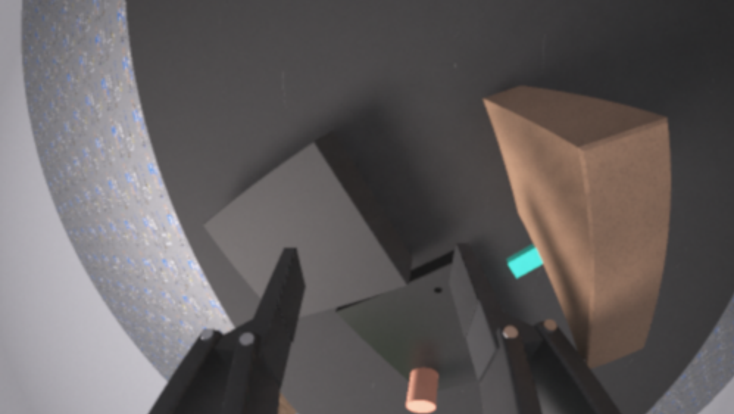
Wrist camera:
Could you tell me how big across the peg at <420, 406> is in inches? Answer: 1.1 inches
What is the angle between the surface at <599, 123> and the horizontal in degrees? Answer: 90°
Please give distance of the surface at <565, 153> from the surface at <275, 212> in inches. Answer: 6.6 inches
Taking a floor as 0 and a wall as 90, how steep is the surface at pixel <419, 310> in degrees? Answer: 0°
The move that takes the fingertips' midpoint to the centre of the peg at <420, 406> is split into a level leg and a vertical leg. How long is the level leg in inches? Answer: 7.4 inches
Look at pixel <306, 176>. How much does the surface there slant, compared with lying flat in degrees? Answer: 0°
